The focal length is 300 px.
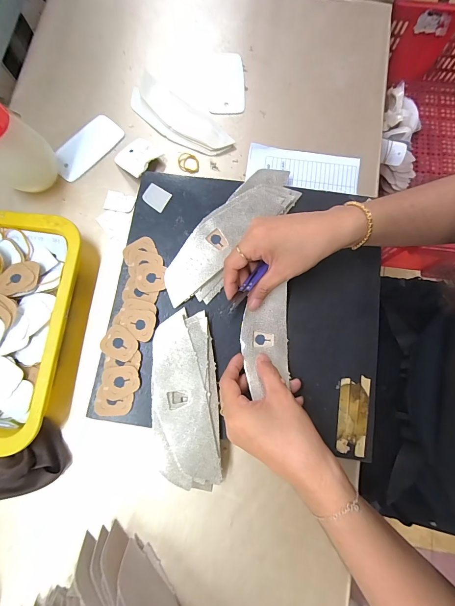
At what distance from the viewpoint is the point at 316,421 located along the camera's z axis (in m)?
0.319

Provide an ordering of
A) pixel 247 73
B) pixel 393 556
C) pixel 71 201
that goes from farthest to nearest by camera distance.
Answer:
pixel 247 73
pixel 71 201
pixel 393 556

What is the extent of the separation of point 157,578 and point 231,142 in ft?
1.683

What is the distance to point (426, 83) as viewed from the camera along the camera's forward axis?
83.8 centimetres

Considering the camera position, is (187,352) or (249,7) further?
(249,7)

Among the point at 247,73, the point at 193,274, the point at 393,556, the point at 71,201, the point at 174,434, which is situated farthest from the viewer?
the point at 247,73

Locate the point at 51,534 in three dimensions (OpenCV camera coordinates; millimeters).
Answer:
(-186, 245, 316)

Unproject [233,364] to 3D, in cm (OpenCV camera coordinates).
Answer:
(0.6, 6.3, 30.7)

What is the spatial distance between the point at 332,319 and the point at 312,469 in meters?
0.167

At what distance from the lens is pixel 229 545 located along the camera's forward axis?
1.037 feet

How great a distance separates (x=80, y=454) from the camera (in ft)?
1.092

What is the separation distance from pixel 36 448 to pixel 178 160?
1.264ft

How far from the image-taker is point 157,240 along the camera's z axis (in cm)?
35.7

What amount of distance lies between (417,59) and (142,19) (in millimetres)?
745

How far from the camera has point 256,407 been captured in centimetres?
26.5

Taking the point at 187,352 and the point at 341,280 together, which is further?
the point at 341,280

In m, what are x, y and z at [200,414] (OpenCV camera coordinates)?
(-0.027, 0.115, 0.306)

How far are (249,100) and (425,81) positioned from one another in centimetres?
74.0

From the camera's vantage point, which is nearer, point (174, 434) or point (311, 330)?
point (174, 434)

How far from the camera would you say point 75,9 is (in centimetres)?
45.9

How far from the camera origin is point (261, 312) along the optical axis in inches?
13.22

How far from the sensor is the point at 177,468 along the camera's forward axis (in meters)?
0.298

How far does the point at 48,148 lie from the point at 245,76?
29.0 cm
